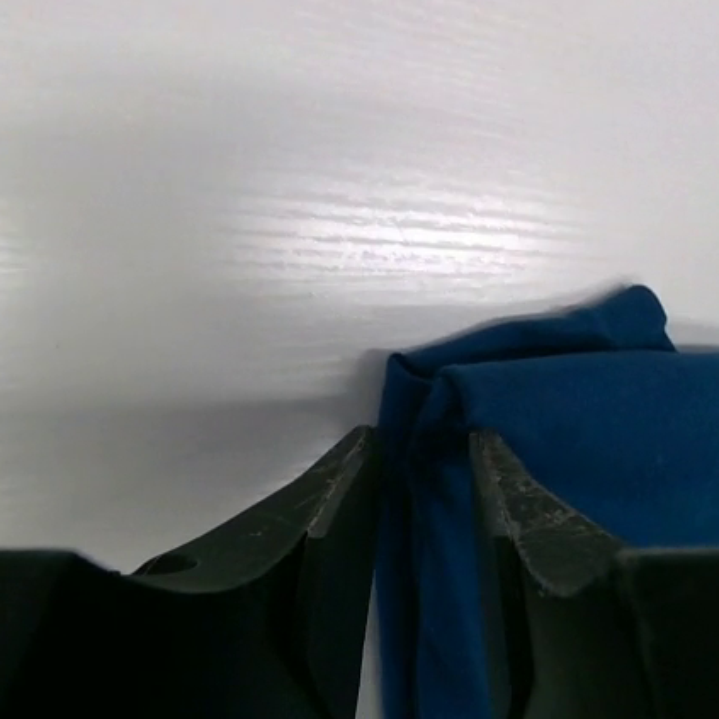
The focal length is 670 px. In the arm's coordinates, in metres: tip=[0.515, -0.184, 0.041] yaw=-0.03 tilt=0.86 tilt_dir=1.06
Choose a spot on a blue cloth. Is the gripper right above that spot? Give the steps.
Blue cloth: pixel (675, 447)
Where the gripper would land: (403, 430)
Error right in the image ≈ 0.082 m
Error up in the image ≈ -0.015 m
Image right, in the arm's axes = (cos(yaw), sin(yaw)) = (cos(-0.03), sin(-0.03)) = (1.000, -0.030)
Image up, in the arm's axes = (-sin(yaw), cos(yaw)) = (0.030, 1.000)
Move = error right × image right + error up × image up = 0.082 × (1.000, -0.030) + (-0.015) × (0.030, 1.000) = (0.082, -0.017) m
Target = tip + move = (0.515, -0.184) + (0.082, -0.017) = (0.597, -0.201) m
Distance to move = √(0.082² + (-0.017)²) = 0.084 m
Lined up (within 0.02 m)? 0.084 ≥ 0.02, so no
